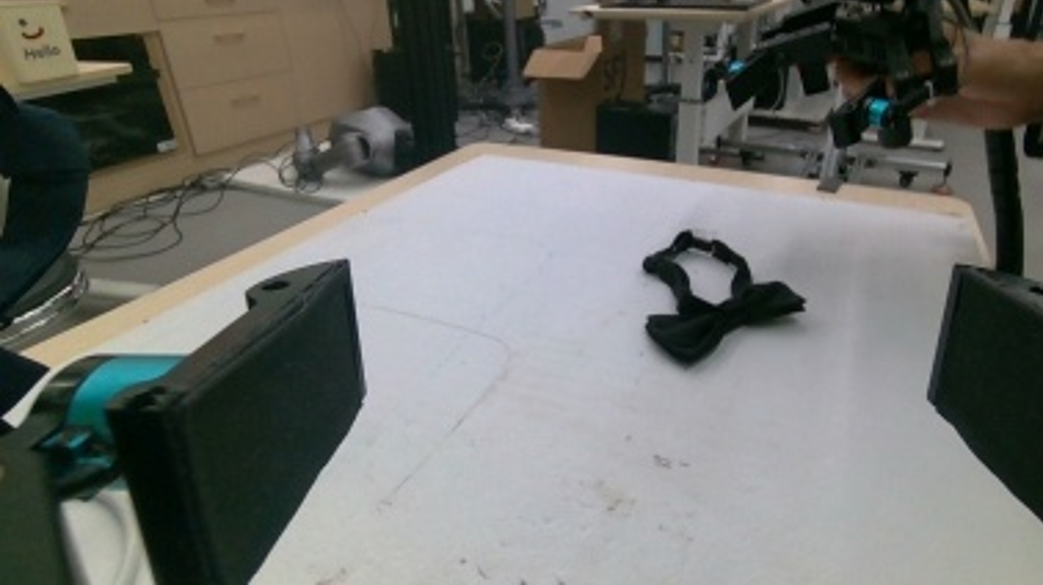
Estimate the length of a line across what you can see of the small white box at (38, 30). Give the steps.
Physical size ≈ 15.7 cm
Edge pixels: (38, 1), (38, 81)
Apparent size = 81 − 1 = 80 px
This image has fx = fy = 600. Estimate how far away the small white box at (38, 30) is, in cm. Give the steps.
Depth = focal length × physical size / apparent size = 600 × 15.7 / 80 = 117.8 cm
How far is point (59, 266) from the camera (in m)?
0.954
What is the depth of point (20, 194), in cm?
16.8
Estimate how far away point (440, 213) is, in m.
0.542
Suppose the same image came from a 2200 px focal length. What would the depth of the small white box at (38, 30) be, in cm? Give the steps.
Depth = focal length × physical size / apparent size = 2200 × 15.7 / 80 = 431.8 cm
